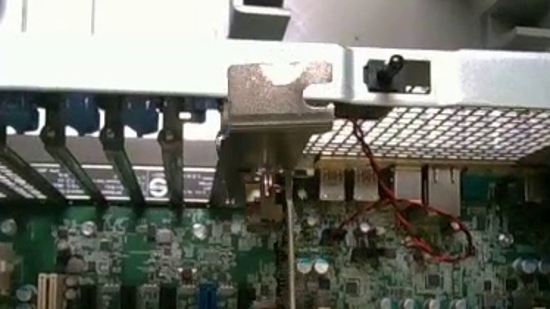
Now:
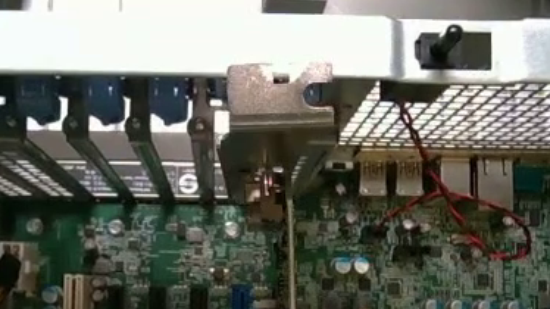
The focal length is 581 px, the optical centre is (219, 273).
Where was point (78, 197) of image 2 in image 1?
[52, 200]
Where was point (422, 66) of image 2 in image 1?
[370, 90]
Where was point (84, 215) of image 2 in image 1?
[57, 216]
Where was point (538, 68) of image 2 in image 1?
[471, 93]
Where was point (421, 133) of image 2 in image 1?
[374, 144]
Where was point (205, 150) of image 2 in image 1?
[174, 158]
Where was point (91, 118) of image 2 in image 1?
[68, 128]
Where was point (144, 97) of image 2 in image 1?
[118, 110]
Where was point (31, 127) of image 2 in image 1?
[10, 134]
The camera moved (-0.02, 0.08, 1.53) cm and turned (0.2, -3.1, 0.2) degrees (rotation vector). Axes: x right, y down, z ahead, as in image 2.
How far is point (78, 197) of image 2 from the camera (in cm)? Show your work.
Same point in image 1: (52, 200)
Lens distortion: small
Without the rotation = (52, 200) rotated by (-0.2, 3.1, -0.2) degrees = (85, 204)
Disparity in x = 85 - 78 = 7 px, too small to triangulate
Estimated depth ~ 28.7 cm
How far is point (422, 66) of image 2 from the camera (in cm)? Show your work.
Same point in image 1: (370, 90)
Lens distortion: small
Without the rotation = (370, 90) rotated by (-0.2, 3.1, -0.2) degrees = (403, 89)
Disparity in y = 89 - 66 = 23 px
Pixels from centre = 89 - 273 = -184 px
Depth = (focal length * move down - pixels from centre * move ahead) / disparity = (581 * 0.08 - (-184) * 1.53) / 23 = (46.48 - (-281.52)) / 23 = 328 / 23 = 14.3 cm
